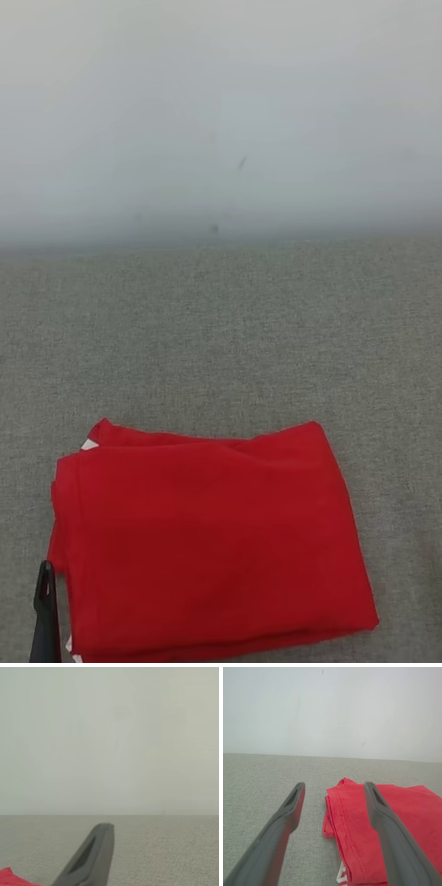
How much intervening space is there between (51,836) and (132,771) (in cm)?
23.5

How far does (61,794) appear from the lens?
0.769 metres

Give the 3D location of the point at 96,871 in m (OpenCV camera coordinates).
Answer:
(-0.004, 0.027, 0.091)

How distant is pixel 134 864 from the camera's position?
0.352 meters

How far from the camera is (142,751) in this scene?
62.9 cm

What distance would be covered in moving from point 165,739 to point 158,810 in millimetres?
153

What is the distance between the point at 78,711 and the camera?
26.53 inches

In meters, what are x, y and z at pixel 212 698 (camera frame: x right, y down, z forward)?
(0.174, -0.135, 0.530)

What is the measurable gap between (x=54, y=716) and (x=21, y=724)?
0.300 ft

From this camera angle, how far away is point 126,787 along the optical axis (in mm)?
675

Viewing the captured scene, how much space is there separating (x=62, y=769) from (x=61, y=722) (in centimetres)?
10.4

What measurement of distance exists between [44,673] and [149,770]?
10.91 inches

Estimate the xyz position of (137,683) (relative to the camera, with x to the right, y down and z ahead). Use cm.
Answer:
(5.2, -16.6, 59.2)

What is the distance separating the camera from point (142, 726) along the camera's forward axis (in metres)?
0.614

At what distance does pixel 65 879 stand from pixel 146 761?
0.554m

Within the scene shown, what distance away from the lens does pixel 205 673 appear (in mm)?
524

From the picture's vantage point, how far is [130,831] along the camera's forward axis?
0.443 m

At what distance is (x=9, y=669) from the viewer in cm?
72.5
